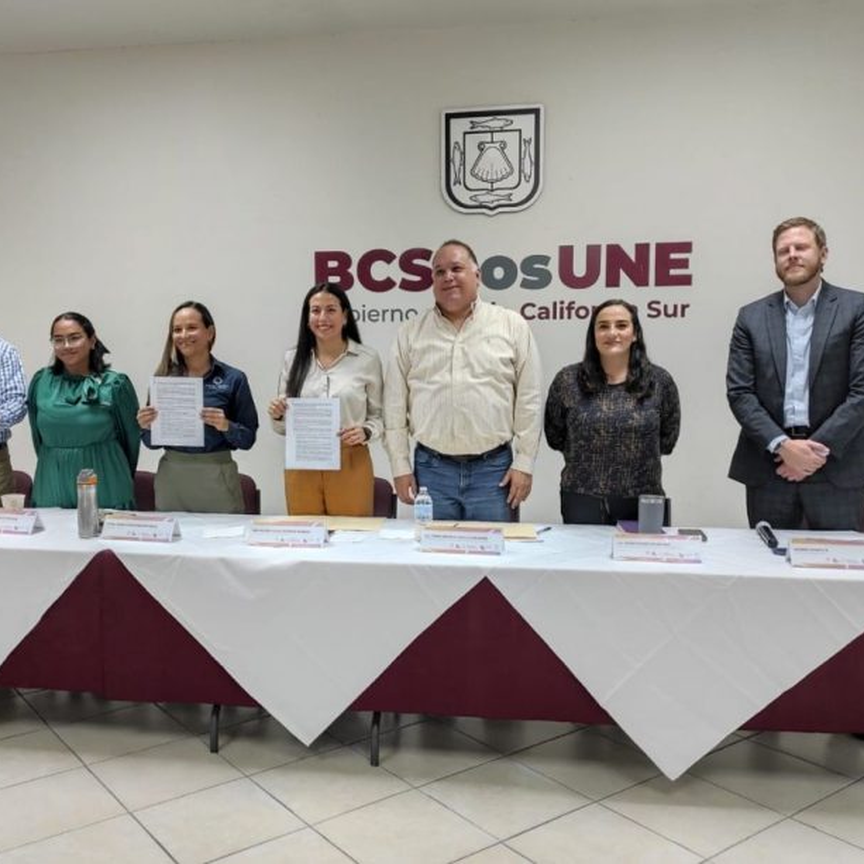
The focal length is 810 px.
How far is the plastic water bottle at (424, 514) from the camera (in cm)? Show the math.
Edge pixels: (418, 487), (418, 541)
Real span ≈ 17.4 cm
Apparent span = 541 − 487 = 54 px
Distance from the camera = focal length × real span / apparent span = 810 × 17.4 / 54 = 261.0 cm
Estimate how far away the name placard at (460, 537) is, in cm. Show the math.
Edge pixels: (417, 536), (504, 541)
Real span ≈ 24.7 cm
Apparent span = √((504 − 417)² + (541 − 536)²) = 87 px
Distance from the camera = focal length × real span / apparent span = 810 × 24.7 / 87 = 230.0 cm
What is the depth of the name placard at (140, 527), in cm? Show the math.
Edge pixels: (101, 525), (180, 529)
Real span ≈ 24.0 cm
Apparent span = √((180 − 101)² + (529 − 525)²) = 79 px
Distance from the camera = focal length × real span / apparent span = 810 × 24.0 / 79 = 246.1 cm
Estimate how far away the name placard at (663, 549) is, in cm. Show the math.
Edge pixels: (611, 544), (702, 547)
Real span ≈ 24.8 cm
Apparent span = √((702 − 611)² + (547 − 544)²) = 91 px
Distance from the camera = focal length × real span / apparent span = 810 × 24.8 / 91 = 220.7 cm
